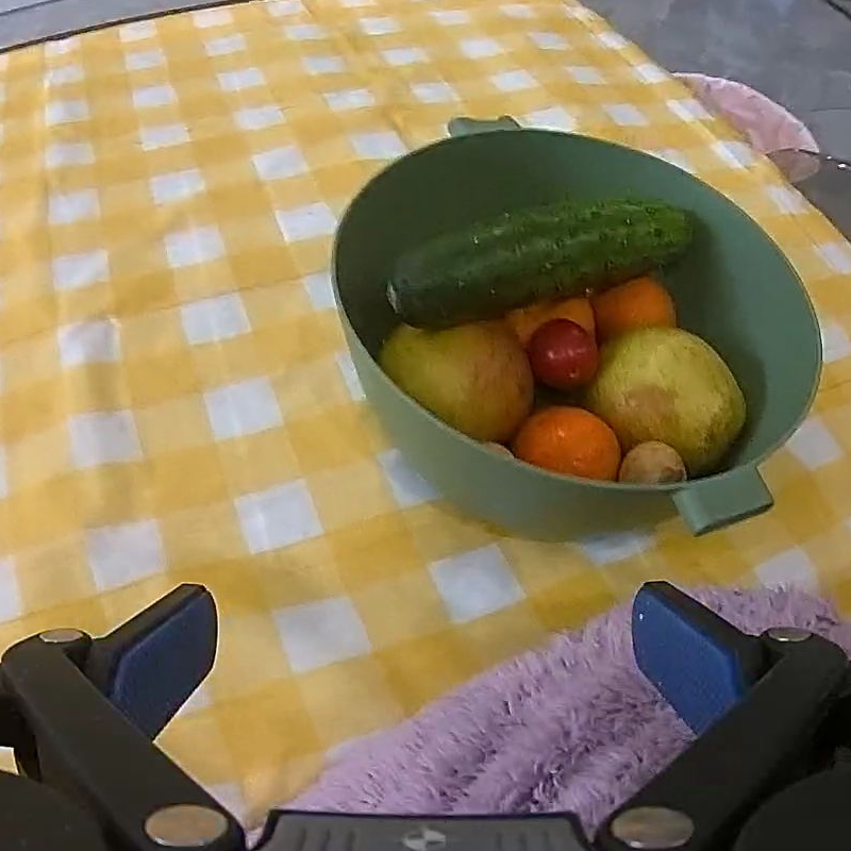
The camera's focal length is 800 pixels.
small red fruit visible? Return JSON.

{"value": true}

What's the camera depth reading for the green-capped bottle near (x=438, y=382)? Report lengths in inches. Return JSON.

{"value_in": null}

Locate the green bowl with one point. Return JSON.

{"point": [770, 293]}

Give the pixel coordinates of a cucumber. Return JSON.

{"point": [541, 261]}

